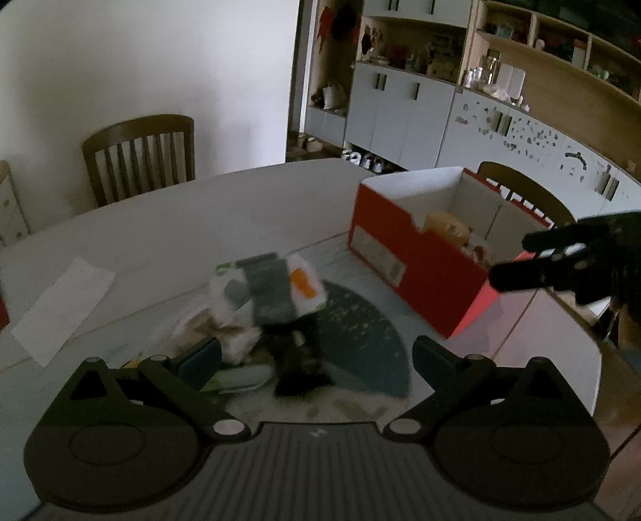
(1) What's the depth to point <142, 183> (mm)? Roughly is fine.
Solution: around 1063 mm
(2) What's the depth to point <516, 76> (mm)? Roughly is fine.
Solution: around 1459 mm
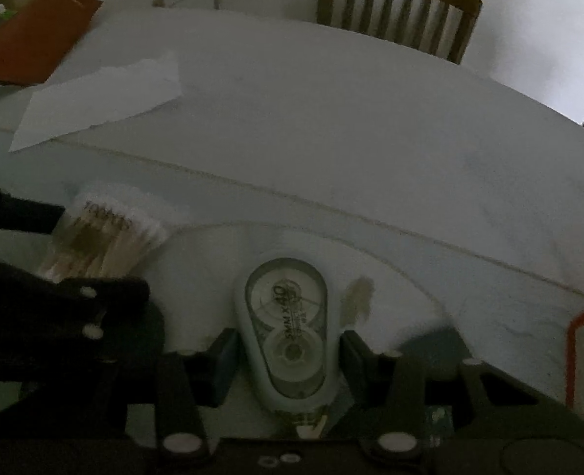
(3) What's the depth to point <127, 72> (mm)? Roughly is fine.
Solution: around 320 mm
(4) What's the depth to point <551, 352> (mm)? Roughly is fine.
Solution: around 174 mm
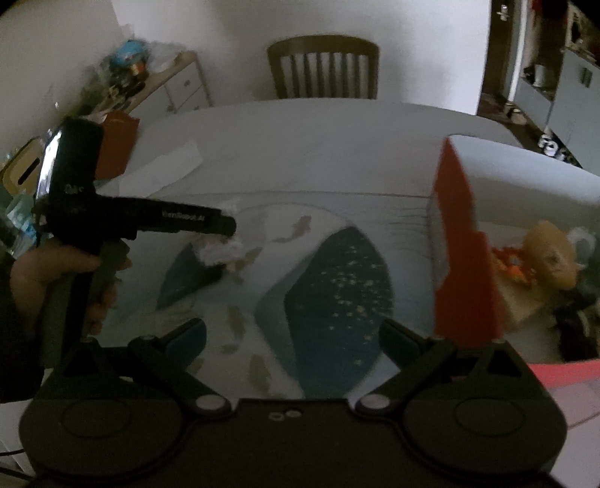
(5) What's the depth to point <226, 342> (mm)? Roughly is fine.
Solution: around 248 mm
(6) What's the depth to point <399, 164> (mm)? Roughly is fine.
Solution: around 365 mm
